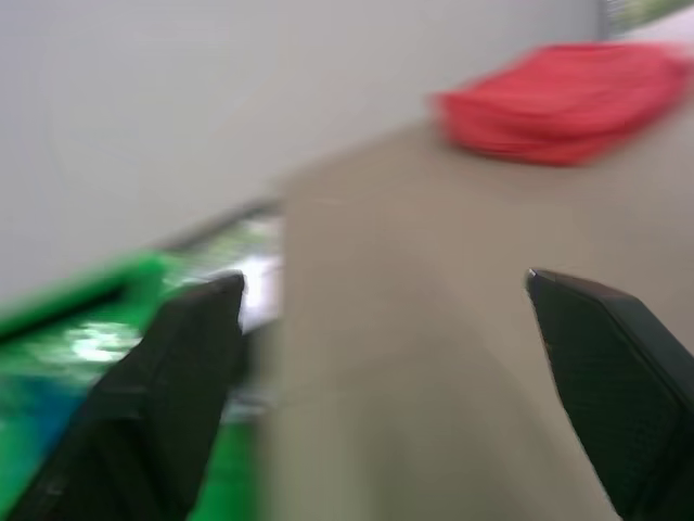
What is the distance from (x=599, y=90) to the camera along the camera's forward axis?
0.434 m

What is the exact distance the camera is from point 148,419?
0.059m

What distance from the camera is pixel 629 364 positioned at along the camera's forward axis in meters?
0.066

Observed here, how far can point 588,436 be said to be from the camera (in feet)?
0.245

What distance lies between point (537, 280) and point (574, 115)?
40.0cm

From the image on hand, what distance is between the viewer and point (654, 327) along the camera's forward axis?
69 millimetres

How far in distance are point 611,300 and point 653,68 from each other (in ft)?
1.610

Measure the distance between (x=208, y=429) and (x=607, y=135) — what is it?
0.440 metres

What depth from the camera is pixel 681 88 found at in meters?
0.416

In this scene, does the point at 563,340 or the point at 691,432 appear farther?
the point at 563,340

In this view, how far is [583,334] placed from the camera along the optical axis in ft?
0.258

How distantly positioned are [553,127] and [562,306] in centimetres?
39.5

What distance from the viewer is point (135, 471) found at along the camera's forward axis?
61 millimetres

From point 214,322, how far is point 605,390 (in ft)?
0.231

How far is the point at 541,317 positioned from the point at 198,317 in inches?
2.84

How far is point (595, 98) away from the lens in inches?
16.83

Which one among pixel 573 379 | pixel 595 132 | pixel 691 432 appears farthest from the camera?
pixel 595 132

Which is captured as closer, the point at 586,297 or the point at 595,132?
the point at 586,297

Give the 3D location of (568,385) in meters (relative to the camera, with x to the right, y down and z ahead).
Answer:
(0.043, 0.024, 0.082)

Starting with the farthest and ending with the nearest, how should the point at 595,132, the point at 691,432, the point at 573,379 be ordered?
1. the point at 595,132
2. the point at 573,379
3. the point at 691,432

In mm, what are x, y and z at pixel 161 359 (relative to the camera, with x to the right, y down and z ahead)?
(-28, 15, 63)

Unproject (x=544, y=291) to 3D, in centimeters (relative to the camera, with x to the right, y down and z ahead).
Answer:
(4.2, 0.6, 9.1)

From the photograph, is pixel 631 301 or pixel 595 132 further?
pixel 595 132
